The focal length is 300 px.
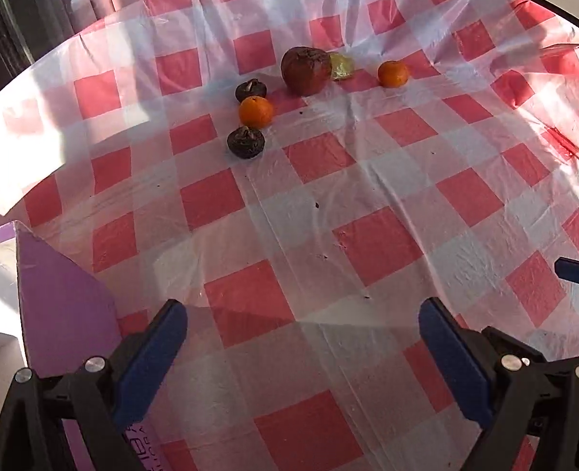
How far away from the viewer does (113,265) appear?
25.1cm

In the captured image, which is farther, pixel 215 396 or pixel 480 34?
pixel 480 34

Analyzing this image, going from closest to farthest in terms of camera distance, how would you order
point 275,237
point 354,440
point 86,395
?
point 86,395 < point 354,440 < point 275,237

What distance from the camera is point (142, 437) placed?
14.6cm

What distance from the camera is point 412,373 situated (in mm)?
180

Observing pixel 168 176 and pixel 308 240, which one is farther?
pixel 168 176

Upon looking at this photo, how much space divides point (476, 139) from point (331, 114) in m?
0.179

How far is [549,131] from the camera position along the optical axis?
0.283 meters

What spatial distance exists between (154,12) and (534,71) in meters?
0.498

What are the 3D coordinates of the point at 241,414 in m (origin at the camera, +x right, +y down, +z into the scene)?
(-0.035, 0.126, 0.179)

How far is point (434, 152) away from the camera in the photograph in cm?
27.9

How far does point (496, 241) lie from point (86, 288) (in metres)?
0.348

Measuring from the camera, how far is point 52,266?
152 mm

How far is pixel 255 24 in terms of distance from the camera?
320mm

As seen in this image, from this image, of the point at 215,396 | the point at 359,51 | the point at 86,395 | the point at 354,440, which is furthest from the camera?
the point at 359,51

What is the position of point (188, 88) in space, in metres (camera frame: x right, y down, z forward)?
(-0.137, -0.192, 0.342)

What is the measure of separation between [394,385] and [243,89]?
349 mm

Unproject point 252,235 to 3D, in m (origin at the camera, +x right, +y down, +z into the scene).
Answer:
(-0.031, 0.000, 0.251)

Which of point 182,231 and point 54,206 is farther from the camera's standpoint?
point 54,206

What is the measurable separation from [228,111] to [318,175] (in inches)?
6.28

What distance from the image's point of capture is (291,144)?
303 millimetres

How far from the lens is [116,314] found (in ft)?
0.723

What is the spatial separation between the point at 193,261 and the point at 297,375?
127 mm
